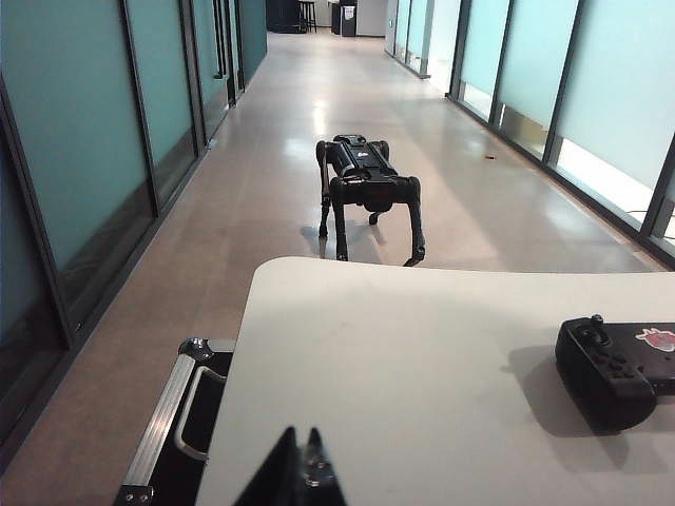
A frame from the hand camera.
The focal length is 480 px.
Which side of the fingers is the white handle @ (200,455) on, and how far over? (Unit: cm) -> 10.6 centimeters left
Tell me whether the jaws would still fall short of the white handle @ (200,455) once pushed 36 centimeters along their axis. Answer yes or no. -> no
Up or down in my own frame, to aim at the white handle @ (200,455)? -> down
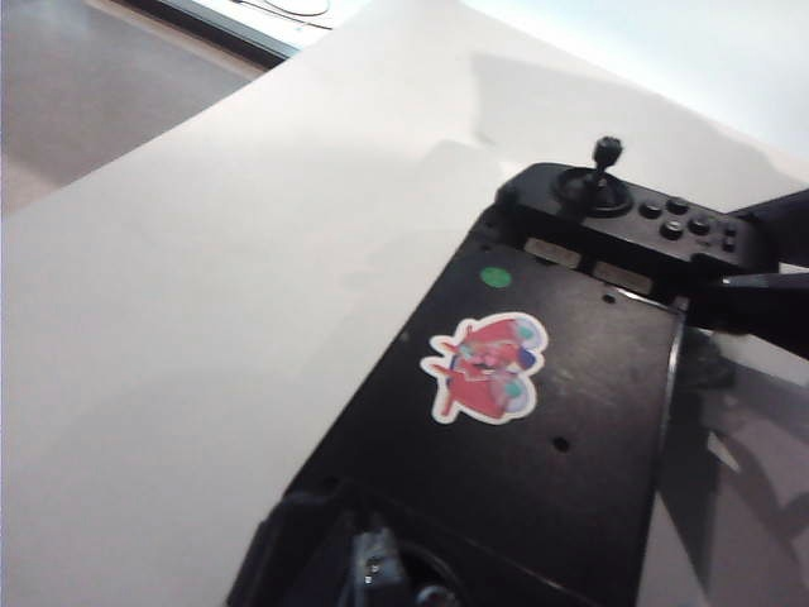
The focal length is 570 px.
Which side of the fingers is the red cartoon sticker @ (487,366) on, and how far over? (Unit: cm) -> 2.9 centimeters right
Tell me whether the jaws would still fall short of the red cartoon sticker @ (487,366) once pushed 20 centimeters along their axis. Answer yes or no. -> no
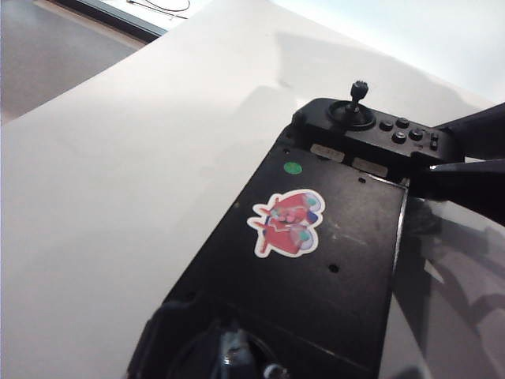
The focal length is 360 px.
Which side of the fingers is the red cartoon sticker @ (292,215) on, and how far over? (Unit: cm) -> 2.4 centimeters right
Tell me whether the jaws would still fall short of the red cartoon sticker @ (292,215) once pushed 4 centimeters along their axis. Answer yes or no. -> yes
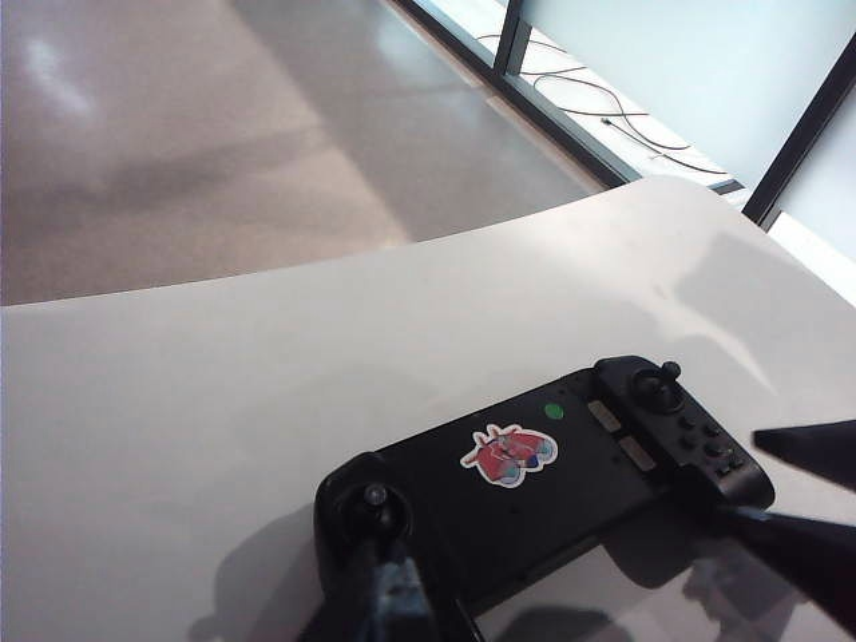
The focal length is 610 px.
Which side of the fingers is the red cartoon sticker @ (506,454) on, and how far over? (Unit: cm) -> 4.0 centimeters right
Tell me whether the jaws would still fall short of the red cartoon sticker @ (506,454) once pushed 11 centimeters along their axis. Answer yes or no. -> yes
